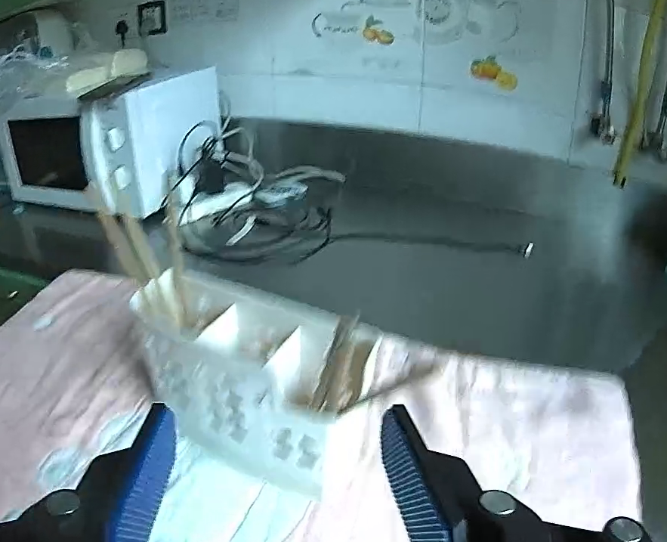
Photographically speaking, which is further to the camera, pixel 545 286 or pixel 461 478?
pixel 545 286

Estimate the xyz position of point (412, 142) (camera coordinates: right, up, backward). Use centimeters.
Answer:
(17.0, 27.1, -95.3)

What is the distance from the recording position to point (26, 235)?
2.605ft

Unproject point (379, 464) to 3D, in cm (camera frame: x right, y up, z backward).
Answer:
(4.5, -17.2, -39.1)

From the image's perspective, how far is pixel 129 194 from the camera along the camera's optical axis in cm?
78.4

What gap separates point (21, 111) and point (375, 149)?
765 mm

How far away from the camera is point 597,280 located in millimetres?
714

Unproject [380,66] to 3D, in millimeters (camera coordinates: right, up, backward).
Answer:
(107, 426, -905)

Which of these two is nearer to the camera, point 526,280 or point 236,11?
point 526,280

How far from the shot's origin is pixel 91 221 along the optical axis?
828 mm

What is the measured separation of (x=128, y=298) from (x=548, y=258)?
2.264ft

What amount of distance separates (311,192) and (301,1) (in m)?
0.420

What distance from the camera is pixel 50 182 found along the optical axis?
2.766ft

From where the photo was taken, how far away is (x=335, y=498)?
357 mm

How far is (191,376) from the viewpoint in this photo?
34.2 centimetres

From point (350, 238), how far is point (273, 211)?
16.7 centimetres

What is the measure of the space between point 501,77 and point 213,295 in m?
0.763

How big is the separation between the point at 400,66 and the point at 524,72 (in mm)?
256

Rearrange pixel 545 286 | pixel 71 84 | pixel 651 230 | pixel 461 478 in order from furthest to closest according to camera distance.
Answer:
pixel 651 230
pixel 71 84
pixel 545 286
pixel 461 478

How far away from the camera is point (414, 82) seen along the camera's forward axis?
902 millimetres

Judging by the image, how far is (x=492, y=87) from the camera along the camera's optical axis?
85.9 cm

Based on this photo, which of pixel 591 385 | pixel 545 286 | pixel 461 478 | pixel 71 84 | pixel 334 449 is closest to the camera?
pixel 461 478
